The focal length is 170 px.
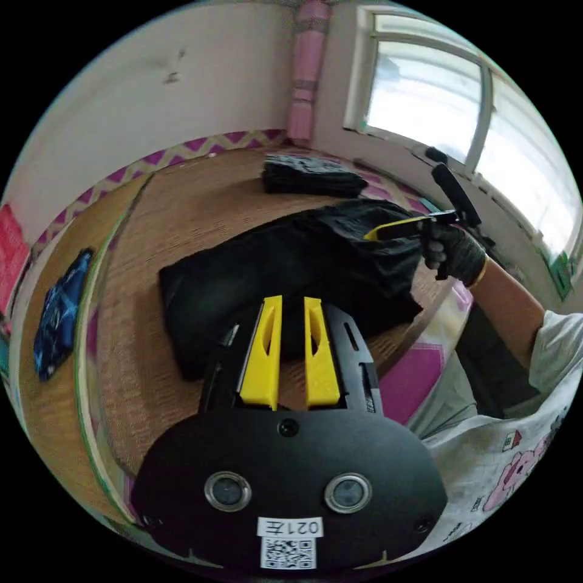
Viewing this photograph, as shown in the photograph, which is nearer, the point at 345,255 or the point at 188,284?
the point at 188,284

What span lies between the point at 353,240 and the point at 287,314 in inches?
10.26

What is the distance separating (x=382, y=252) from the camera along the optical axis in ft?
1.338

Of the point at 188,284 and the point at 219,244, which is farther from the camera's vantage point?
the point at 219,244

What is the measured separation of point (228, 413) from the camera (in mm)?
49

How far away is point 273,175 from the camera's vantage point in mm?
596

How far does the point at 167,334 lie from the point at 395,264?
1.818 ft

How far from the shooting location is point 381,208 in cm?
57.8

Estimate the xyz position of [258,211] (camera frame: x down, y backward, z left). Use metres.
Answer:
(-0.300, -0.547, 0.125)

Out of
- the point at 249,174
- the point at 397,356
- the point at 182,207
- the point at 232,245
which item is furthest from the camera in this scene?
the point at 249,174

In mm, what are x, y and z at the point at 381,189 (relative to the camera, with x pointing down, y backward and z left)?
(-695, -887, -557)

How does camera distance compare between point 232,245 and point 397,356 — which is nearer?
point 397,356

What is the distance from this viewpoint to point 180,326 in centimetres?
27.1

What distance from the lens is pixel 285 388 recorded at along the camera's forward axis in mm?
253

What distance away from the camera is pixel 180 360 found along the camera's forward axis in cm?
24.6

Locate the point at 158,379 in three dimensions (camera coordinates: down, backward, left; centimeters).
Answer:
(14.6, -22.7, 24.4)

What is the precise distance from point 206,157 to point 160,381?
198.5 centimetres

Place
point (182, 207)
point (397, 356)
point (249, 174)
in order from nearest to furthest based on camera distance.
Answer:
1. point (397, 356)
2. point (182, 207)
3. point (249, 174)

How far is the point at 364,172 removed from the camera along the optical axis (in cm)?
110.4

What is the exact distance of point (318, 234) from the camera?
17.00 inches

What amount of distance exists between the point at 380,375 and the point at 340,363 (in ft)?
0.858

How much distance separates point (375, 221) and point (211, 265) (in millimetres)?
542

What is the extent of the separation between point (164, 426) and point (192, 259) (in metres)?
0.353
